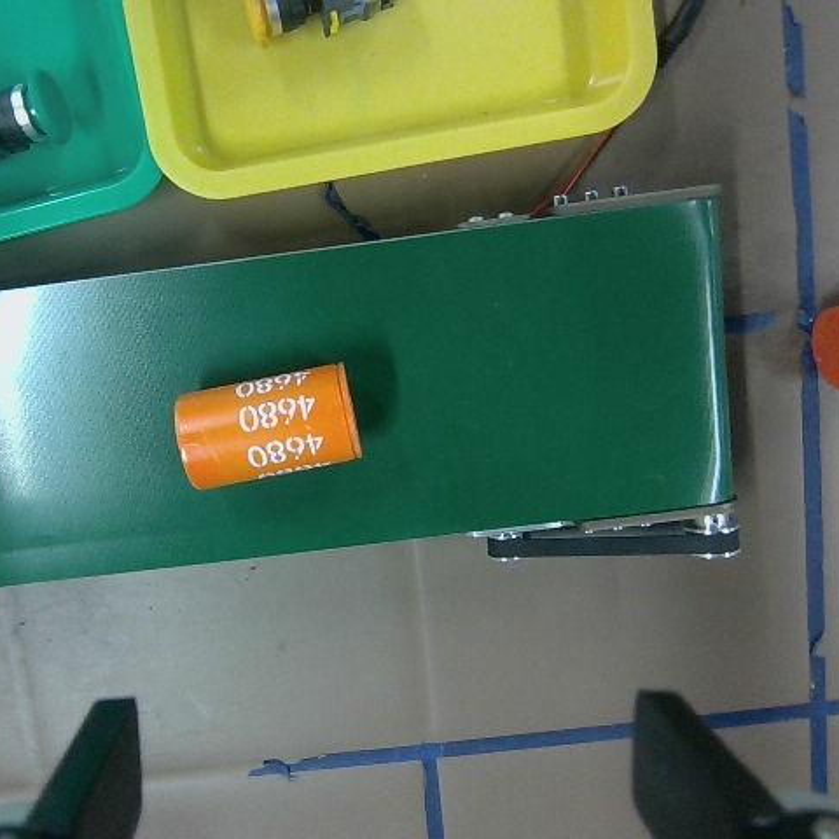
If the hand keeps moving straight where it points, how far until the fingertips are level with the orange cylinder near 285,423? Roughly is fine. 0.21 meters forward.
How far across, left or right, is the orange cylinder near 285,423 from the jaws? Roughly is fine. Roughly 0.03 meters to the left for the orange cylinder near 285,423.
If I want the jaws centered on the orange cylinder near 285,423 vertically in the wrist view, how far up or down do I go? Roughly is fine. Move 0.04 meters up.
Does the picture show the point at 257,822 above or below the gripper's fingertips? In the picture, the point at 257,822 is below the gripper's fingertips.
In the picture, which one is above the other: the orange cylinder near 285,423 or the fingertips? The orange cylinder near 285,423 appears above the fingertips in the picture.
